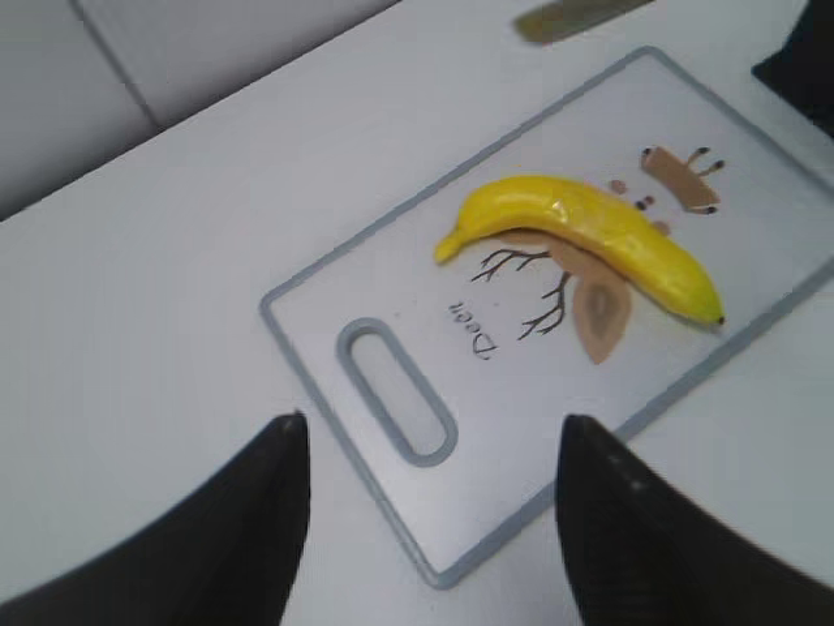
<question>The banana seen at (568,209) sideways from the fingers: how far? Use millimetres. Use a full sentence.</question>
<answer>The off-center distance of the banana seen at (568,209) from the gripper centerline is 94 mm to the right.</answer>
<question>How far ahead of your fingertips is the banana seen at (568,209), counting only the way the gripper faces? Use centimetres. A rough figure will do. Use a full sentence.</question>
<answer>Only counting the approach direction, the banana seen at (568,209) is forward of the fingertip plane by 31 cm.</answer>
